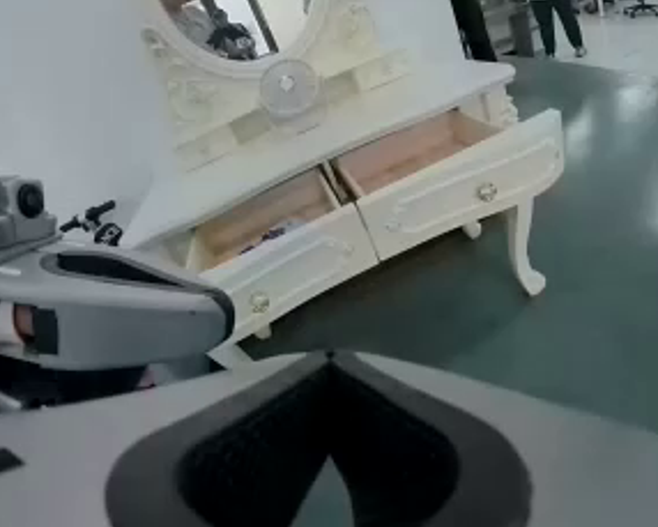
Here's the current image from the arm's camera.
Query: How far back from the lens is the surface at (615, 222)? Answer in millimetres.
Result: 1147
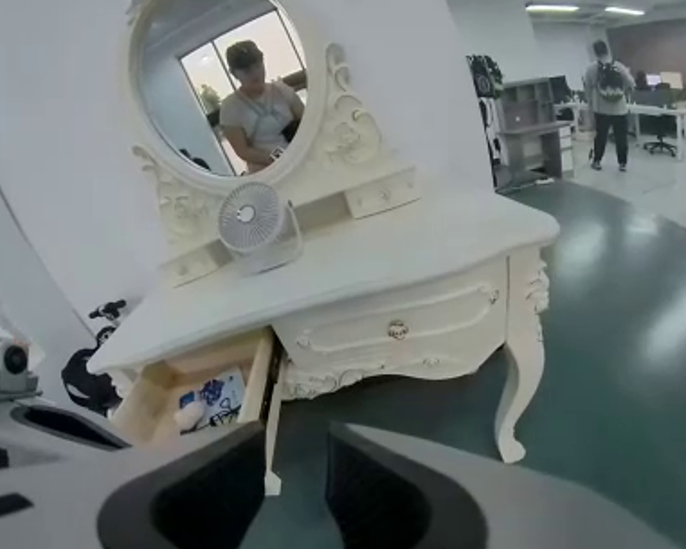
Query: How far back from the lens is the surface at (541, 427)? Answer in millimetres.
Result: 743
